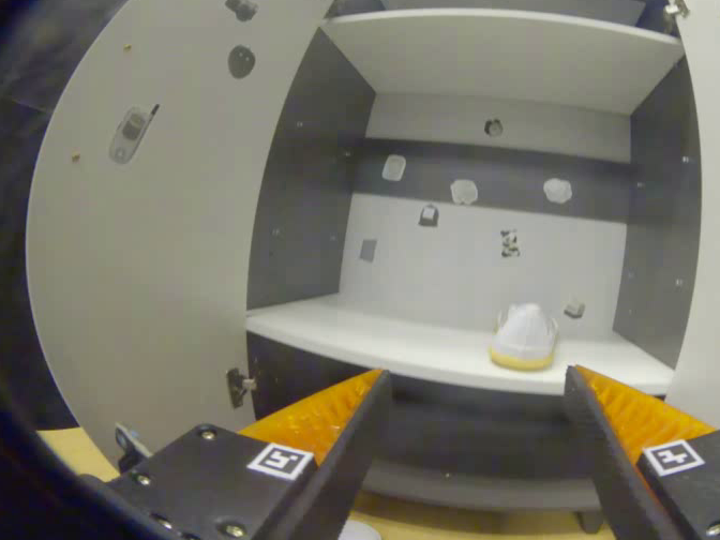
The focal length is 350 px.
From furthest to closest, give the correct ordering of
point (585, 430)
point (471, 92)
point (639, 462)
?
point (471, 92) > point (585, 430) > point (639, 462)

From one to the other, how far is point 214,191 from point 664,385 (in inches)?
19.69

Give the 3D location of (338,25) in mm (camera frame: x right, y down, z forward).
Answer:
(-70, -390, 382)

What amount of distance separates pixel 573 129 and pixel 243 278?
1.909 ft

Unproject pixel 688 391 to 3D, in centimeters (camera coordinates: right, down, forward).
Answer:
(26.9, 14.1, 18.0)

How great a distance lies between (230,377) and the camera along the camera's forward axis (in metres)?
0.381

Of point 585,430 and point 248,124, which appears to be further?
point 248,124

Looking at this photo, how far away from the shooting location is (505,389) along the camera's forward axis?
280 millimetres

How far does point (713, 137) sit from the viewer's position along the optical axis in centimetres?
15.8

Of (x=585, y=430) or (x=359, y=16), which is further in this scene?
(x=359, y=16)

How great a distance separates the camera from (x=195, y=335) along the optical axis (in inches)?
13.01

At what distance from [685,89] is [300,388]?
28.82 inches

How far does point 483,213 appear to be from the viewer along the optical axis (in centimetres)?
53.7

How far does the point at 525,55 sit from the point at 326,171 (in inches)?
14.46

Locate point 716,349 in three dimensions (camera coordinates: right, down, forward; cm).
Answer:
(26.7, 8.9, 15.3)

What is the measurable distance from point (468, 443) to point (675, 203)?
1.563 ft

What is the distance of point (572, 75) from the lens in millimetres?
362

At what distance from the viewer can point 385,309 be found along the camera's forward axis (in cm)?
62.0

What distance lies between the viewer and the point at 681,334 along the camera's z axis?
221 millimetres

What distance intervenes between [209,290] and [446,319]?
394mm

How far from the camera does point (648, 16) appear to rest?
0.236 metres

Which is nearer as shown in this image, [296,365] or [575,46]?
[575,46]

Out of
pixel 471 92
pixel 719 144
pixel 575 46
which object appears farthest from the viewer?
pixel 471 92
